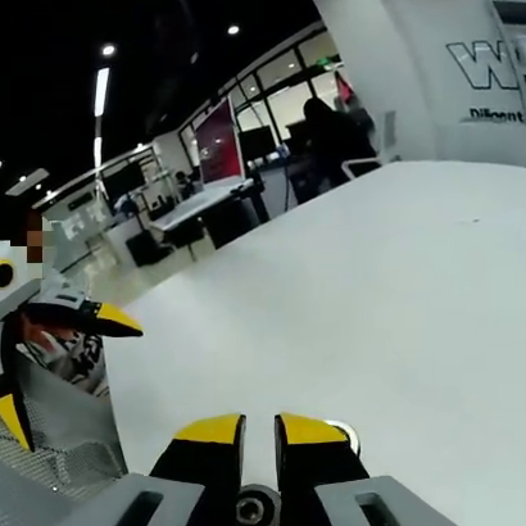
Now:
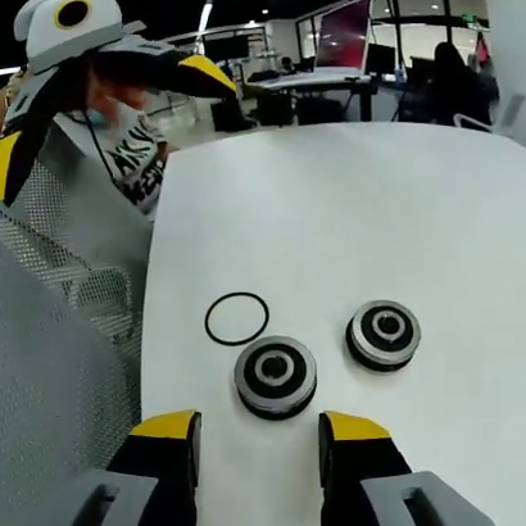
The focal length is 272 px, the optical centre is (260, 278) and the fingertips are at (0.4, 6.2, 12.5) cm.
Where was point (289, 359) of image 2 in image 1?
[257, 502]
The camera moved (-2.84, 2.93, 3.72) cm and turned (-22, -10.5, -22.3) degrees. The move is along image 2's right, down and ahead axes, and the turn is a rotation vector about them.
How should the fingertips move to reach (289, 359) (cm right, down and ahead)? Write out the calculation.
Match in image 1: (257, 502)
Lens distortion: too large to triangulate
Depth ≈ 13.2 cm
Right of the camera ≈ 1.5 cm
Down from the camera ≈ 4.1 cm
Offset = (right, down, depth) - fingertips = (1.5, 4.1, 13.2) - (0.4, 6.2, 12.5) = (1.1, -2.1, 0.7) cm
Would the fingertips close on that exact spot? no
